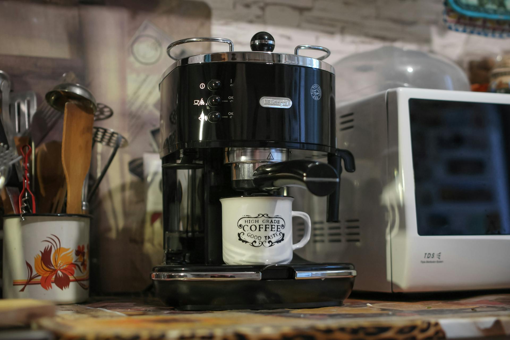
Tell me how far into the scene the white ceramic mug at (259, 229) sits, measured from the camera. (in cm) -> Approx. 94.2 centimeters
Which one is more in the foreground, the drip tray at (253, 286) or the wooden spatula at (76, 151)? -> The drip tray
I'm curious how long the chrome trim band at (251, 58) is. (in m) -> Approx. 0.203 meters
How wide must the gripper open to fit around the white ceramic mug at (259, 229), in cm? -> Approx. 8.3 centimeters
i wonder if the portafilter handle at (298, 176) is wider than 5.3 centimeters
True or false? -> False
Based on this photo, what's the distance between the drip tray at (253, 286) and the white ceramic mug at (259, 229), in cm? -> Approx. 7.2 centimeters
